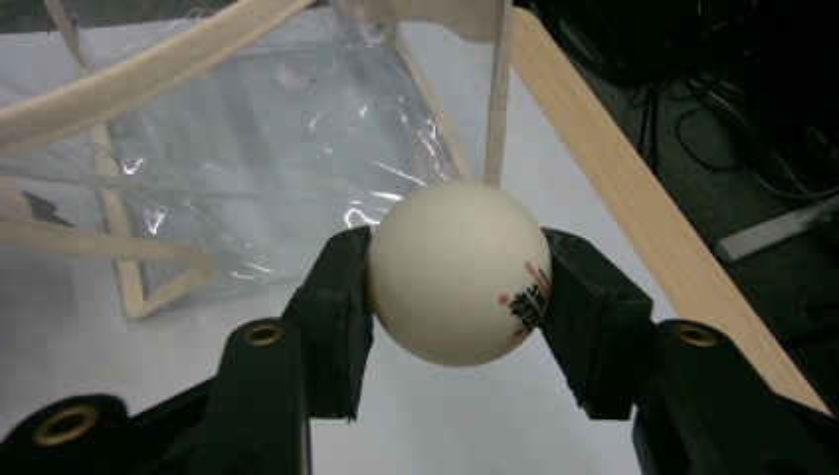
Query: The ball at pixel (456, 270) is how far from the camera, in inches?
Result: 3.1 in.
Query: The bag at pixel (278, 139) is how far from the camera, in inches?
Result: 12.9 in.
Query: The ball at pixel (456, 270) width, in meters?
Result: 0.036 m.
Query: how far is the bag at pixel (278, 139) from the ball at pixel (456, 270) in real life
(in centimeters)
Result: 28.4 cm.
